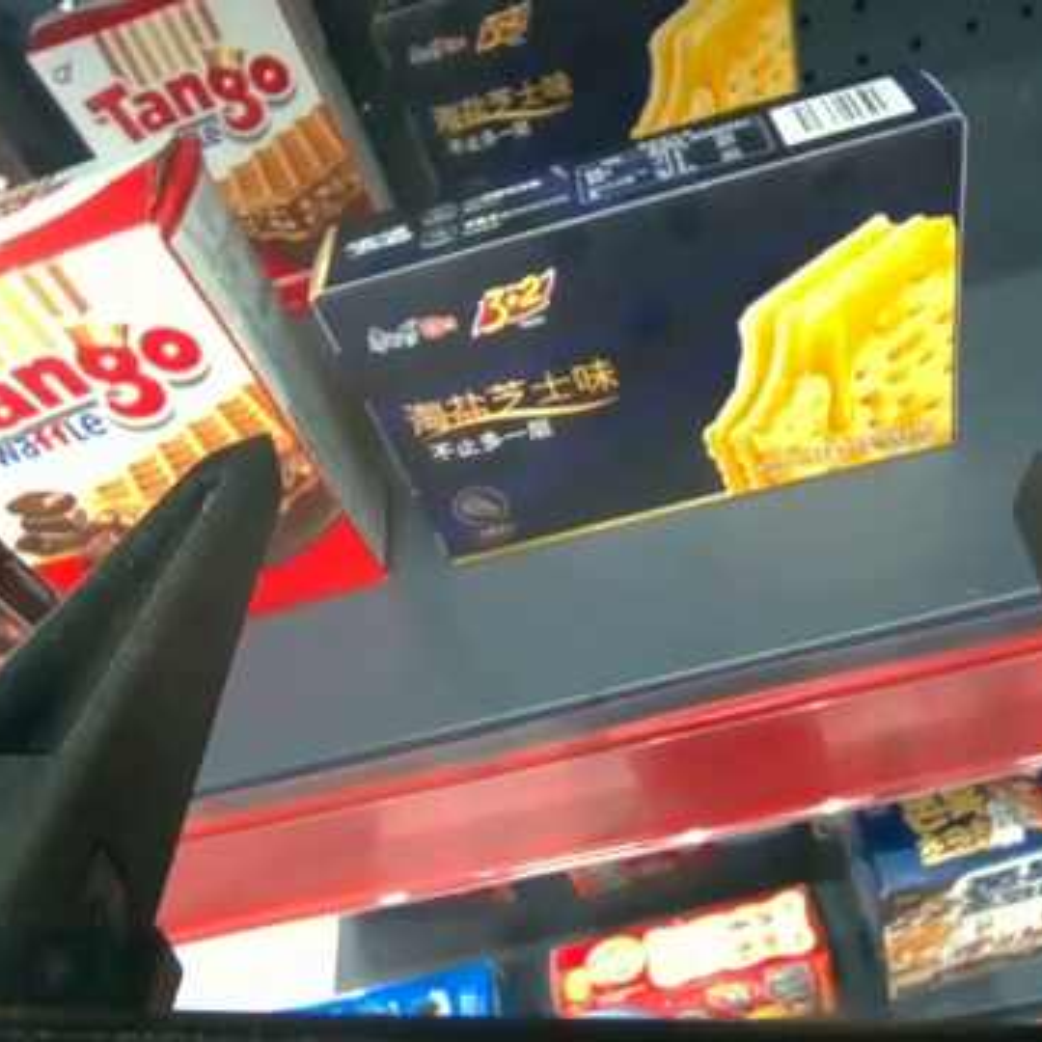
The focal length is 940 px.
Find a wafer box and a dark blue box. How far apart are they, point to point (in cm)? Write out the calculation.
Wafer box: pixel (27, 377), depth ≈ 22.5 cm
Dark blue box: pixel (644, 345), depth ≈ 25.1 cm
Offset across the image ≈ 15.1 cm
Depth offset = 25.1 − 22.5 = 2.6 cm
Straight-line distance = √(offset across the image² + depth offset²) = √(15.1² + 2.6²) = 15.3 cm
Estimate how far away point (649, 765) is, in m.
0.256
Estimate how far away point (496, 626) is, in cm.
28.3
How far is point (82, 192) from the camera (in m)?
0.218
